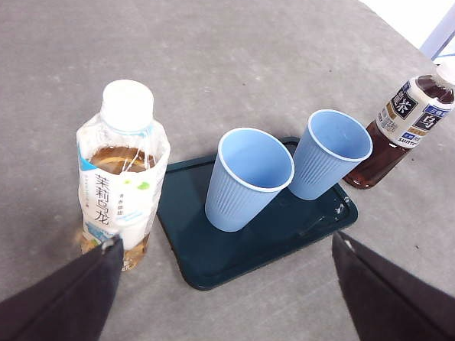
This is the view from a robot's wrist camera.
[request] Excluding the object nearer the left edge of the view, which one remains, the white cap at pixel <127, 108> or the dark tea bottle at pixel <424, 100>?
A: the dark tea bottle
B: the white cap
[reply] A
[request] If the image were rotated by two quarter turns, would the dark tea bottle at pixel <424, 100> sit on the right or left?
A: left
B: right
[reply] A
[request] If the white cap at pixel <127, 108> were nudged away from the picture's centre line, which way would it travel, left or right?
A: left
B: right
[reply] A
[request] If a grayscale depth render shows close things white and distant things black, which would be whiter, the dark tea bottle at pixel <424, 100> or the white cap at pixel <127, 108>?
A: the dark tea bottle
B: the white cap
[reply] B
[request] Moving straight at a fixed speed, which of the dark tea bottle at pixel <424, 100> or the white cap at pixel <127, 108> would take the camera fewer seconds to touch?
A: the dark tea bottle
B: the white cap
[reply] B
